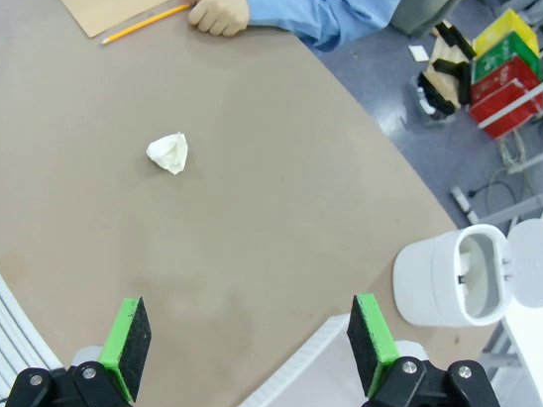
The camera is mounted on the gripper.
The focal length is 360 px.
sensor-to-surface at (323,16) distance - 57.5 cm
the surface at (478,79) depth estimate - 198.5 cm
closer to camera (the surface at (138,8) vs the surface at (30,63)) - the surface at (30,63)
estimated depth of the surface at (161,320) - 41.5 cm
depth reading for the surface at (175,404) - 39.1 cm
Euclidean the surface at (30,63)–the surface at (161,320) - 43.8 cm
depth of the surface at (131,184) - 44.8 cm
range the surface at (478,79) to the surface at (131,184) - 230.8 cm
